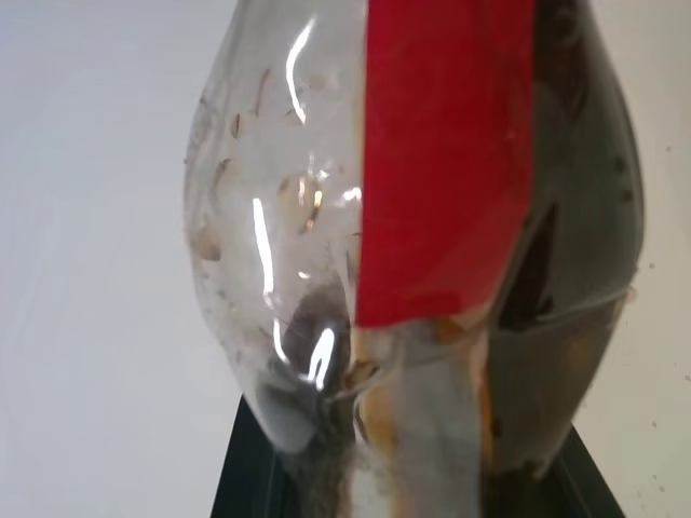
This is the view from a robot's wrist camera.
Question: What distance separates point (408,489) from the camera, in mm? Reply in plain English.
Answer: It's about 64 mm away.

